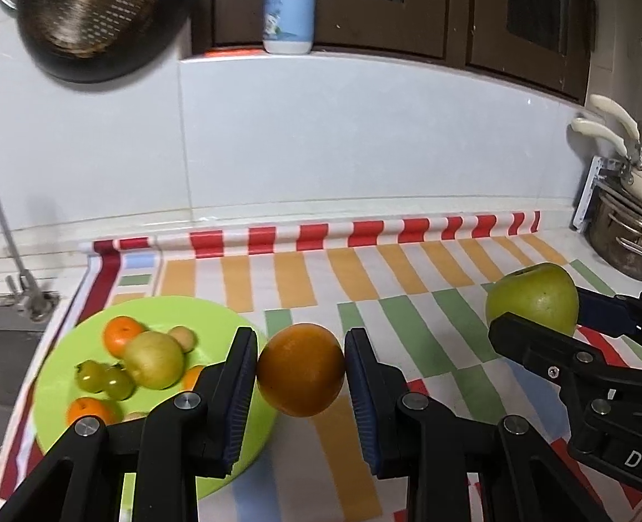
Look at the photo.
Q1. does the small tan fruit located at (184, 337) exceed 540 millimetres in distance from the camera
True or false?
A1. false

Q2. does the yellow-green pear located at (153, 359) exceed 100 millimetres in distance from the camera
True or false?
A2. true

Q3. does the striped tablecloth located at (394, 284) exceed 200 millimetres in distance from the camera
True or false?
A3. true

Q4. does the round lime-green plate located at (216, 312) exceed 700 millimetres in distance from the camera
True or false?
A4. false

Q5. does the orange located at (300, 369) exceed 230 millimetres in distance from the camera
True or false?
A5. false

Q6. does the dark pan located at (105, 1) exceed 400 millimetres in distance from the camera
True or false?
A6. false

